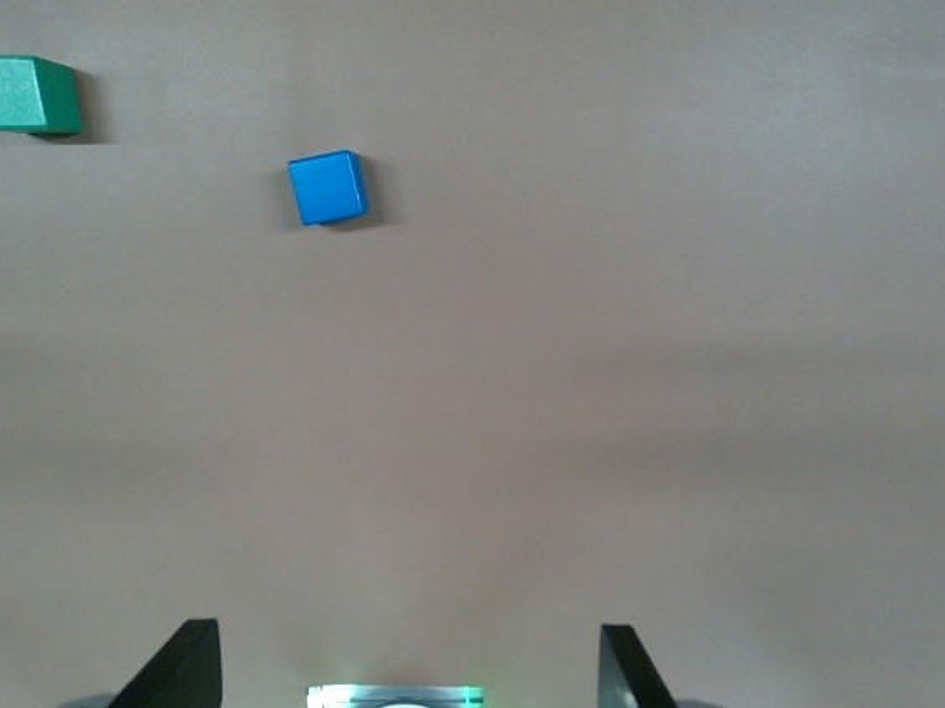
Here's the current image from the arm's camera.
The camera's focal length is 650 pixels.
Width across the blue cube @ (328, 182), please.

about 5.4 cm

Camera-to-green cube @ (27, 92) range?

about 47.8 cm

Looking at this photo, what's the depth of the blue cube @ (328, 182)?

about 50.4 cm

